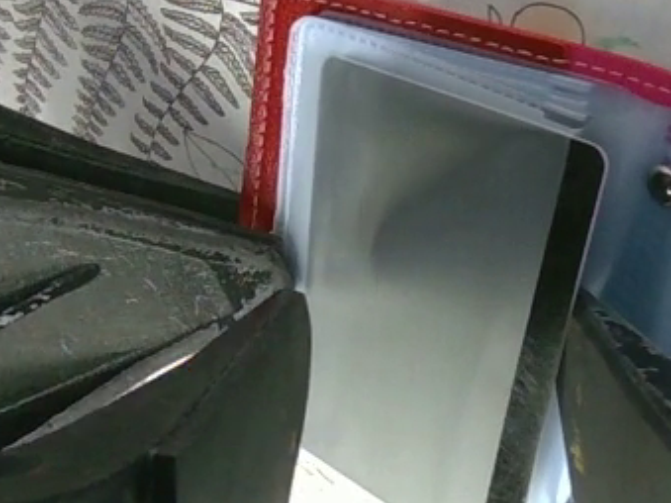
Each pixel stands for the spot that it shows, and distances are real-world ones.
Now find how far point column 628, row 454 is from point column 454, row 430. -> approximately 6.8cm
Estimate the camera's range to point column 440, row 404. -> approximately 15.5cm
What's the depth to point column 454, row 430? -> approximately 15.5cm
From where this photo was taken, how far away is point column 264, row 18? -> approximately 16.2cm
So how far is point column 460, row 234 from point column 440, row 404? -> approximately 3.4cm
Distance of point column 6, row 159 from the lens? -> approximately 16.0cm
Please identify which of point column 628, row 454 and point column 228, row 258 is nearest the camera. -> point column 628, row 454
